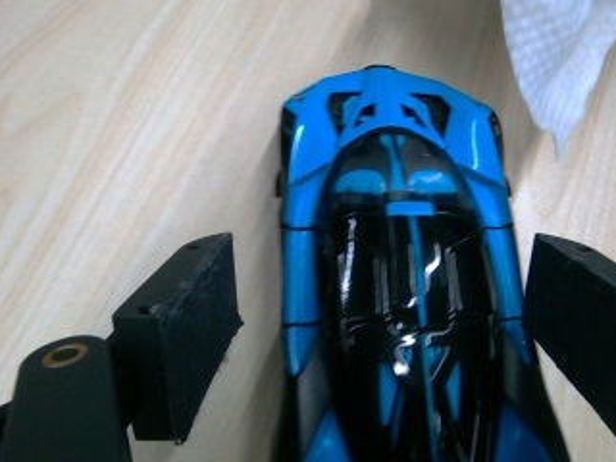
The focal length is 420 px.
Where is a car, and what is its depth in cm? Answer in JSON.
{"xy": [416, 387], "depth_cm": 7.9}
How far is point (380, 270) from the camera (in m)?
0.086
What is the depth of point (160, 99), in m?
0.150
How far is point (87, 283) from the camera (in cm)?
12.5
